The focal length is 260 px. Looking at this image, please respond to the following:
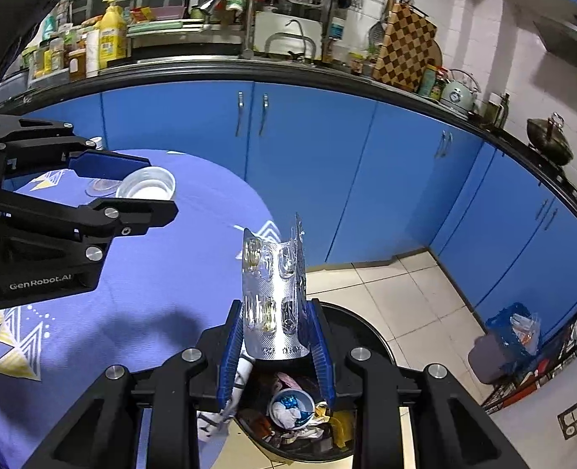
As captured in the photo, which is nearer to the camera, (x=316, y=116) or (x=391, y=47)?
(x=316, y=116)

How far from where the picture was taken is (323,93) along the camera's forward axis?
1.995ft

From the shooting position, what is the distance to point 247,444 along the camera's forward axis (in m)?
0.45

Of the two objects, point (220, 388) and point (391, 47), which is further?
point (391, 47)

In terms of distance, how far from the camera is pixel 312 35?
2.805ft

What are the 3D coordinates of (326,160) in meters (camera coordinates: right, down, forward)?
(0.116, -0.224, 0.757)

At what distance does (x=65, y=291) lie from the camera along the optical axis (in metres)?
0.07

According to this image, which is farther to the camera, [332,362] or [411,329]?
[411,329]

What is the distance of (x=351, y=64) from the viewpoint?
38.36 inches

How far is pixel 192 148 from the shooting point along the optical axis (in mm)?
598

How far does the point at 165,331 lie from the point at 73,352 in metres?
0.10

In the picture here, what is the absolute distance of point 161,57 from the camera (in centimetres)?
76.0

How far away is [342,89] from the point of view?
615mm

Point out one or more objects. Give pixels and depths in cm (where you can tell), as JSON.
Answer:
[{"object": "bin", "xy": [297, 413], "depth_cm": 36.8}, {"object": "blister pack", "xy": [276, 292]}]

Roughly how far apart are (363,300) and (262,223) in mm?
830

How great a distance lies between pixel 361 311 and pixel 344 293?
108mm

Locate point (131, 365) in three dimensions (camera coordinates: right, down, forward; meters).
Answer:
(-0.138, 0.116, 0.176)

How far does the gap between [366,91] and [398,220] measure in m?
0.61
